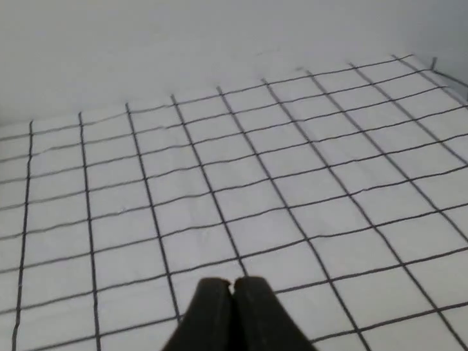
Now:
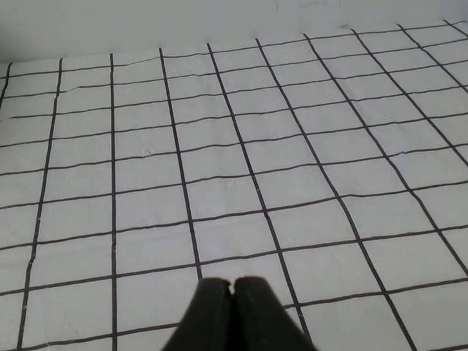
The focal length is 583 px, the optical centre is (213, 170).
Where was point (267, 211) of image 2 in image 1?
[241, 258]
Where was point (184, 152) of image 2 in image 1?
[157, 205]
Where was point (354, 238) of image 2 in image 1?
[324, 279]
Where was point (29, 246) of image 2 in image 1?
[13, 312]
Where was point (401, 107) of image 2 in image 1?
[360, 144]
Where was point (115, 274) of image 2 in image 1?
[99, 333]
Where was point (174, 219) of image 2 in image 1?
[152, 274]
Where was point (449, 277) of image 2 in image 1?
[416, 310]
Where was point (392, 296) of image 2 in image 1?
[365, 333]
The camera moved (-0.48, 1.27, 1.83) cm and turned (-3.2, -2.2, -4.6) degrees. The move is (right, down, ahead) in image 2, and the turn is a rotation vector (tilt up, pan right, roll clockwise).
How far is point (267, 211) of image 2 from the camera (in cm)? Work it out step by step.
Same point in image 1: (241, 258)
Lens distortion: small
Without the rotation = (241, 258) rotated by (3.2, 2.2, 4.6) degrees = (257, 228)
Shift in y = 228 − 211 = 17 px
Pixels from centre = 228 − 170 = 58 px
Depth = (focal length × move down − pixels from centre × move ahead) / shift = (583 × 1.27 − 58 × 1.83) / 17 = (740.41 − 106.14) / 17 = 634.27 / 17 = 37.3 cm
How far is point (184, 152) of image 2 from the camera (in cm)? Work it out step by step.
Same point in image 1: (157, 205)
Lens distortion: small
Without the rotation = (157, 205) rotated by (3.2, 2.2, 4.6) degrees = (178, 169)
Shift in y = 169 − 152 = 17 px
Pixels from centre = 169 − 170 = -1 px
Depth = (focal length × move down − pixels from centre × move ahead) / shift = (583 × 1.27 − (-1) × 1.83) / 17 = (740.41 − (-1.83)) / 17 = 742.24 / 17 = 43.7 cm
